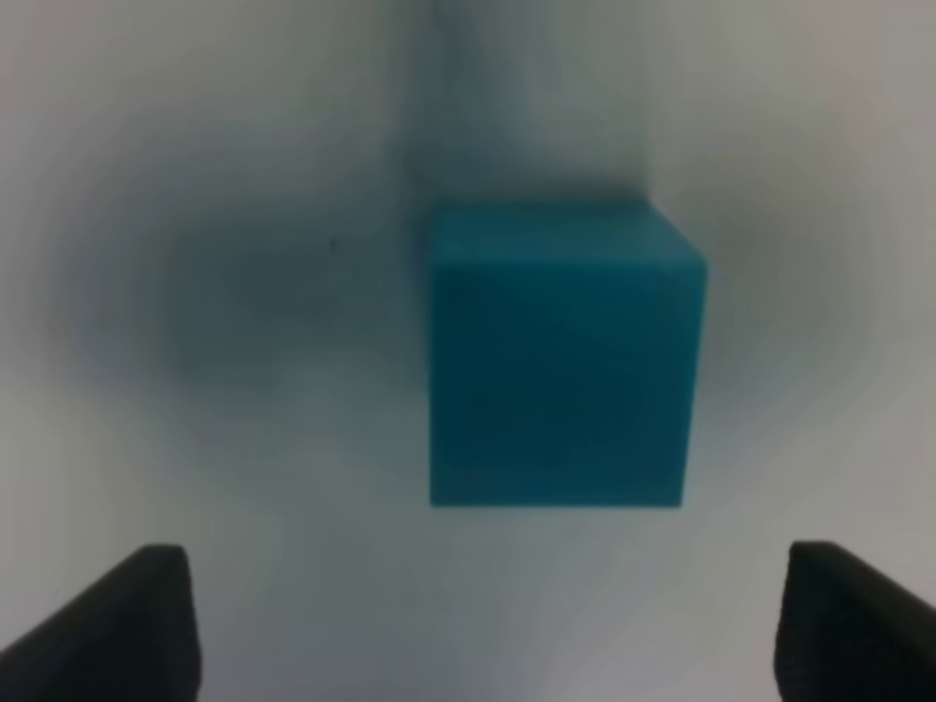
Aligning the claw with the blue cube in the tool frame takes 1 centimeter to the right and 3 centimeters up.
